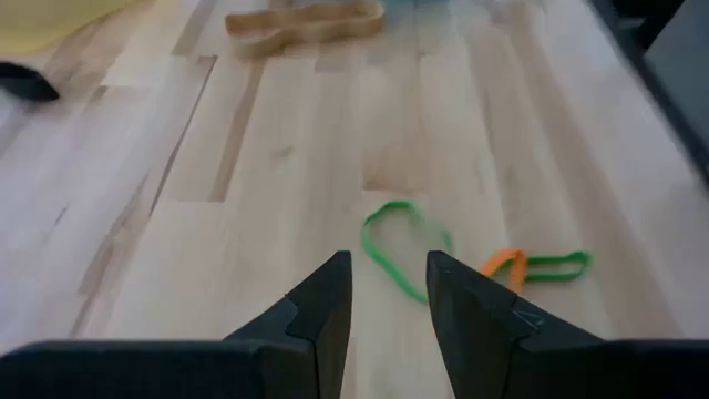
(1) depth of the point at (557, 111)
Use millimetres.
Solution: Roughly 280 mm from the viewpoint.
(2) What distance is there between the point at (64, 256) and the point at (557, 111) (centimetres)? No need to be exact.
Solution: ~35 cm
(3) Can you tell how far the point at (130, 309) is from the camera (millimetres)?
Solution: That's 189 mm.
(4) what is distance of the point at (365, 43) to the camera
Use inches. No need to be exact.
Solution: Approximately 13 in.
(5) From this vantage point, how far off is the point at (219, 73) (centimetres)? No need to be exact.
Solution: Estimated at 30 cm.
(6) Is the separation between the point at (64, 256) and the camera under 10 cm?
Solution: no
